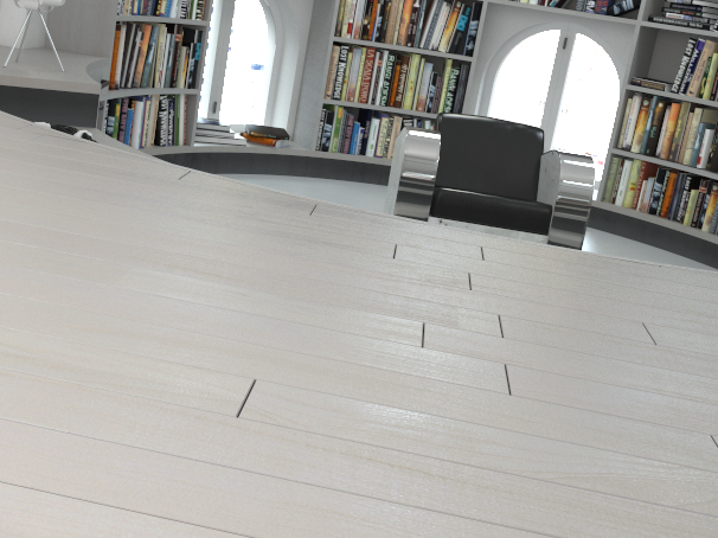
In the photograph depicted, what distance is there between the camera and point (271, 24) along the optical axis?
53.9ft

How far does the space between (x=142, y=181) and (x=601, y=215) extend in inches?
182

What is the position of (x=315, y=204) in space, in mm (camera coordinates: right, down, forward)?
(-105, -156, 2524)

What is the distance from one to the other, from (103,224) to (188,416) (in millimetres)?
862

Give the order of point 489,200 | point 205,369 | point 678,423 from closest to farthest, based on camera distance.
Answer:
point 205,369 < point 678,423 < point 489,200

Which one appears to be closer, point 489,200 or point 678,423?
point 678,423

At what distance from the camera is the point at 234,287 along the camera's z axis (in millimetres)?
1756

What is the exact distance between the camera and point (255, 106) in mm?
27054

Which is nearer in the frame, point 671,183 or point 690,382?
point 690,382

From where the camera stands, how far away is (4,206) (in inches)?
78.7

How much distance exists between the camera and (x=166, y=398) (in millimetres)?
1269

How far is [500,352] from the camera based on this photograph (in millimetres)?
1674

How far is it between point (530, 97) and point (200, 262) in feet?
97.0

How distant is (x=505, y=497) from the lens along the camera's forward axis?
119cm

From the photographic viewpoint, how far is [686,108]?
6.21 meters

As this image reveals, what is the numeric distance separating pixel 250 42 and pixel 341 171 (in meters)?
20.4

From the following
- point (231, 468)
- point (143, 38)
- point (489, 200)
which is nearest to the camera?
point (231, 468)

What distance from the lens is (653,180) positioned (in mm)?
6412

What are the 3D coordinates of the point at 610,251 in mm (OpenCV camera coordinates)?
(1410, -100, 6040)

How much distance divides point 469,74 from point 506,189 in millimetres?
1968

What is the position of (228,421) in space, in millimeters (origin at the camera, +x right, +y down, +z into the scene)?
(-155, 179, 1240)

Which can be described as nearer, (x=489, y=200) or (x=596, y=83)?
(x=489, y=200)

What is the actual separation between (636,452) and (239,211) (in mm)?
1170
